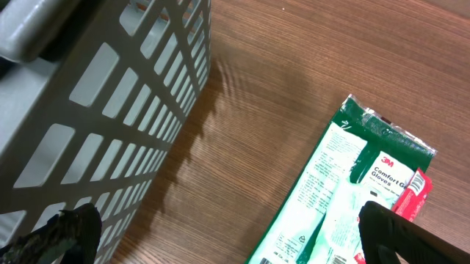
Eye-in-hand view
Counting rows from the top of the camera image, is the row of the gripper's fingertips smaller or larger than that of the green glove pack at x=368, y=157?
larger
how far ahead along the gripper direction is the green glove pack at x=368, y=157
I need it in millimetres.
197 mm
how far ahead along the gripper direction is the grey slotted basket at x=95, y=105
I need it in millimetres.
39 mm
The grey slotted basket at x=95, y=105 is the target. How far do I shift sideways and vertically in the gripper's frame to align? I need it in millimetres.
68 mm to the left / 33 mm up
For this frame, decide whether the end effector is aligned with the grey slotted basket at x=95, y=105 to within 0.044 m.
no
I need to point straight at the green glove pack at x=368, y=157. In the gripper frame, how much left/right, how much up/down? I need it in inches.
6.9 in to the right / 3.7 in down
